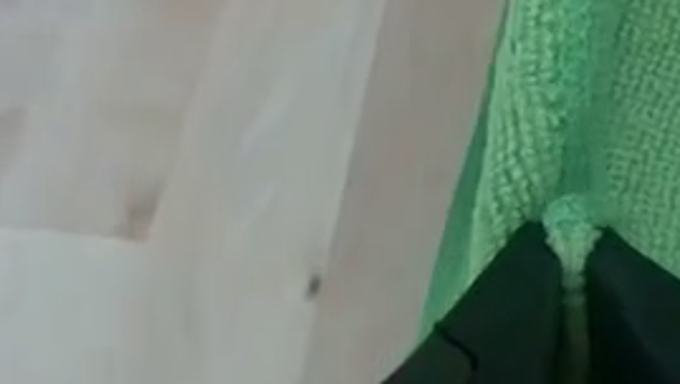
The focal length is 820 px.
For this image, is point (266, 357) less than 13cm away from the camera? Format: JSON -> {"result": false}
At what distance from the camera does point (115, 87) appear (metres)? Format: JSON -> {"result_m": 0.23}
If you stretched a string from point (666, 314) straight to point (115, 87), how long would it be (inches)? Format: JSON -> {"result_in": 7}
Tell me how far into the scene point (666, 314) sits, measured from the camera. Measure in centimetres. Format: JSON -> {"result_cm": 8}
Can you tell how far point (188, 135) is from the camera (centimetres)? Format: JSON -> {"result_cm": 21}
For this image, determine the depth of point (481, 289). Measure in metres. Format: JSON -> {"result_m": 0.08}
